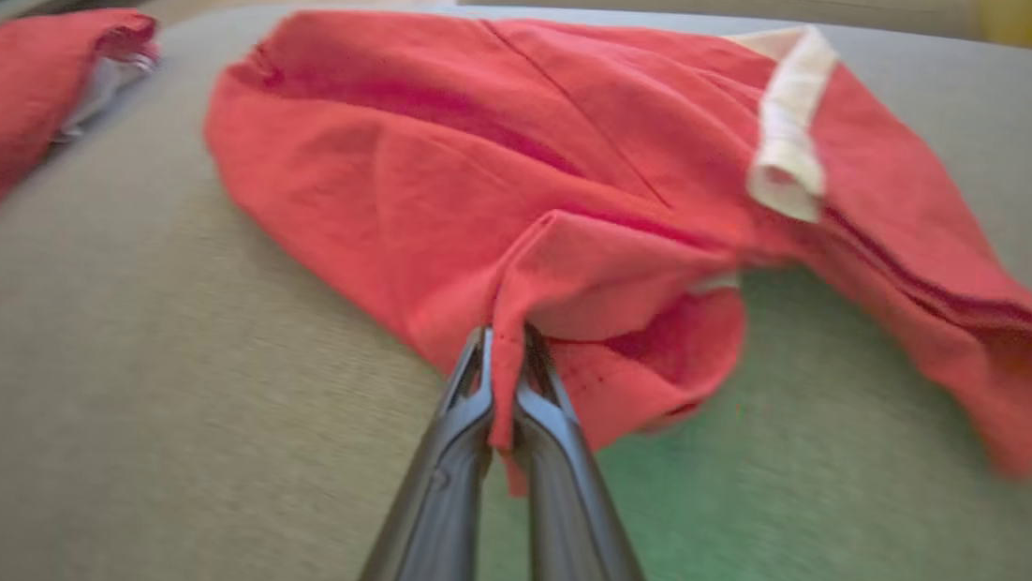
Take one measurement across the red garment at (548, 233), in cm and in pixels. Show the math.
Physical span ≈ 25.0 cm
Endpoints: (254, 218), (996, 258)
Span in pixels = √((996 − 254)² + (258 − 218)²) = 743 px
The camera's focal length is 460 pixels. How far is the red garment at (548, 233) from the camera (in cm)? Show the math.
Depth = focal length × physical span ÷ span in pixels = 460 × 25.0 ÷ 743 = 15.5 cm
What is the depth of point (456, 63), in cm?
17.5
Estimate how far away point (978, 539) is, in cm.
10.6
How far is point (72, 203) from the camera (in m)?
0.240
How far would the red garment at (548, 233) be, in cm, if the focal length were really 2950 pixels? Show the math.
Depth = focal length × physical span ÷ span in pixels = 2950 × 25.0 ÷ 743 = 99.3 cm
